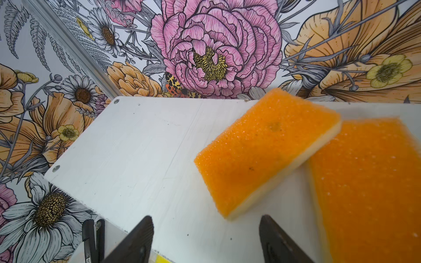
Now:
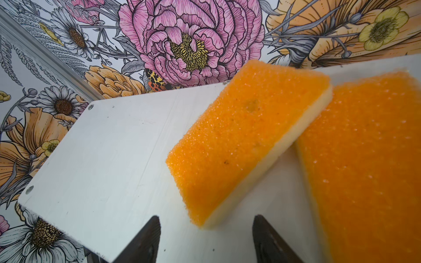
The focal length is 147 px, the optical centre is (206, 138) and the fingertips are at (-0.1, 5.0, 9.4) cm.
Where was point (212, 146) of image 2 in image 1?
[238, 154]
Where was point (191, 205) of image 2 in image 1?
[218, 199]
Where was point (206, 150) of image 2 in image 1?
[232, 156]
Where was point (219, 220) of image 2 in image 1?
[239, 215]
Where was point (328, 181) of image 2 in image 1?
[331, 194]
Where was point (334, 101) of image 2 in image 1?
[341, 133]
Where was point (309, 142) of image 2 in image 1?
[319, 162]
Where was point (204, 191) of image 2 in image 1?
[230, 189]
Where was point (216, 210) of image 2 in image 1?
[240, 206]
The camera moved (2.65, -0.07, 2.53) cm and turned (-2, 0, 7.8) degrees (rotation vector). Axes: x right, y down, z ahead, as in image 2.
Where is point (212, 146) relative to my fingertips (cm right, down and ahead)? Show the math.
In image 1: (238, 154)
Lens distortion: small
Corrected for the turn = (238, 154) rotated by (2, 0, -7.8) degrees = (239, 144)
Shift in x = 239 - 212 = 27 px
Pixels from centre = 239 - 206 = 33 px
Depth = (focal length * move right - pixels from centre * move ahead) / shift = (147 * 2.65 - 33 * 2.53) / 27 = (389.55 - 83.49) / 27 = 306.06 / 27 = 11.3 cm
Right of the camera = (x - centre x) * depth / focal length = (212 - 206) * 11.3 / 147 = 0.5 cm
Down from the camera = (y - centre y) * depth / focal length = (146 - 138) * 11.3 / 147 = 0.6 cm
From the fingertips = (right, down, depth) - fingertips = (0.5, 0.6, 11.3) - (-0.1, 5.0, 9.4) = (0.6, -4.4, 1.9) cm
Between the fingers? no
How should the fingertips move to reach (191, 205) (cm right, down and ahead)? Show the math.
In image 1: (218, 199)
Lens distortion: small
Corrected for the turn = (218, 199) rotated by (2, 0, -7.8) degrees = (226, 191)
Shift in x = 226 - 191 = 35 px
Pixels from centre = 226 - 206 = 20 px
Depth = (focal length * move right - pixels from centre * move ahead) / shift = (147 * 2.65 - 20 * 2.53) / 35 = (389.55 - 50.6) / 35 = 338.95 / 35 = 9.7 cm
Right of the camera: about -1.0 cm
Down from the camera: about 4.1 cm
From the fingertips = (right, down, depth) - fingertips = (-1.0, 4.1, 9.7) - (-0.1, 5.0, 9.4) = (-0.9, -0.9, 0.3) cm
Between the fingers? maybe
